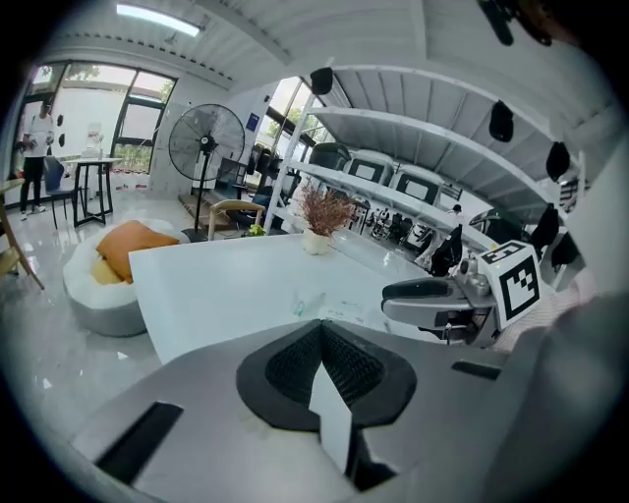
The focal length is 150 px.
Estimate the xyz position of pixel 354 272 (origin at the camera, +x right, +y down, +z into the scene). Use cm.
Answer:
(13.6, 8.6, 53.6)

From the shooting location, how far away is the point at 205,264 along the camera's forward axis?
0.280 metres

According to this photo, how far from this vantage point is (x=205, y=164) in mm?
1179

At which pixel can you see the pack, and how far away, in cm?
(329, 306), 27.8 cm

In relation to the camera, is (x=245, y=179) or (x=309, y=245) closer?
(x=309, y=245)

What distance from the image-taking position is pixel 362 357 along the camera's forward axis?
0.213ft

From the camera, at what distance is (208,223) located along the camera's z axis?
65.89 inches

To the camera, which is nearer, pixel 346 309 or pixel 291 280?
pixel 346 309

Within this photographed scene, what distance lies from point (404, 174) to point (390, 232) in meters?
5.122

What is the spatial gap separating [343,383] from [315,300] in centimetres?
19.4

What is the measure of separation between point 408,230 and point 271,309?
19.535ft

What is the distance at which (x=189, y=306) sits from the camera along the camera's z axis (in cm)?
18.4

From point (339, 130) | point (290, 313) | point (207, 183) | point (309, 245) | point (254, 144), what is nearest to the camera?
point (290, 313)

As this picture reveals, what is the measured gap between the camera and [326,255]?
584mm

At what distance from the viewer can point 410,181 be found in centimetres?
74.2

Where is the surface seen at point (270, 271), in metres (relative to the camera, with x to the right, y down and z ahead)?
(-0.116, 0.055, 0.355)

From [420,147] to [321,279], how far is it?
3.550 ft

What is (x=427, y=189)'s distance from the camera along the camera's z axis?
0.701 meters
